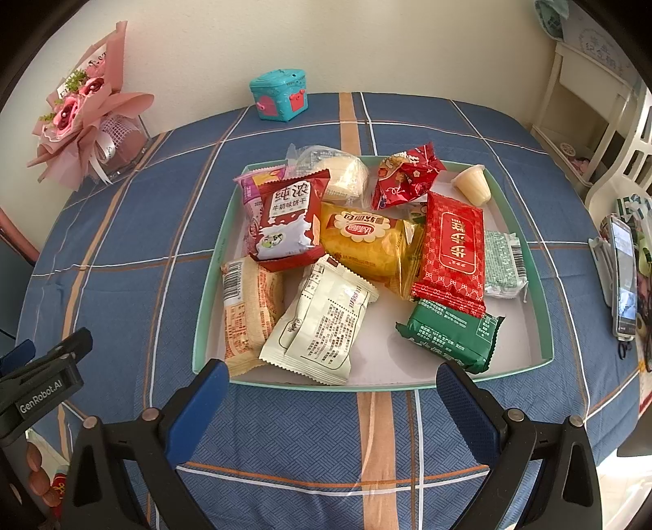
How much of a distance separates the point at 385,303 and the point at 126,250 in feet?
1.123

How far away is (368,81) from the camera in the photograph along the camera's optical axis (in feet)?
1.244

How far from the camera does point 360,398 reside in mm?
174

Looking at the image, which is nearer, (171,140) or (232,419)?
(232,419)

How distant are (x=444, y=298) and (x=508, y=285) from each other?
0.069 meters

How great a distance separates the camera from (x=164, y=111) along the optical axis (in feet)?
1.241

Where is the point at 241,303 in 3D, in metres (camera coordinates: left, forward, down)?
(0.062, 0.168, 0.012)

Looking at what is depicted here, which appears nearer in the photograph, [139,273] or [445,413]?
[445,413]

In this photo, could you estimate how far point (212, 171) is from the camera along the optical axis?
1.004 feet

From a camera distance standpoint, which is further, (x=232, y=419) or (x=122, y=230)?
(x=122, y=230)

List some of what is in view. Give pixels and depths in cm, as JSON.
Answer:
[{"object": "cream pack", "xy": [322, 326], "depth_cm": 16.5}, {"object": "dark red biscuit pack", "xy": [287, 222], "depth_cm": 16.7}, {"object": "green pack", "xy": [448, 334], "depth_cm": 16.2}, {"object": "jelly cup", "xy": [473, 184], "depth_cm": 22.6}, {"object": "yellow bread pack", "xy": [367, 245], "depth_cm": 17.8}, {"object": "red patterned pack", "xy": [452, 253], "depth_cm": 17.8}]

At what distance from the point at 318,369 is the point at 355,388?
29mm

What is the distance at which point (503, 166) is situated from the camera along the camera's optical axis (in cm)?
28.0

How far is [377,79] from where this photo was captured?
37.5 centimetres

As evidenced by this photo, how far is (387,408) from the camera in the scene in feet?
0.553

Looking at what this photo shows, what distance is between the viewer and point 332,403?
0.174 meters

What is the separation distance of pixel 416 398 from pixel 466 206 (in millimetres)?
179

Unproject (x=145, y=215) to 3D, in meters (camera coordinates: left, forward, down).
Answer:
(0.274, 0.287, -0.106)
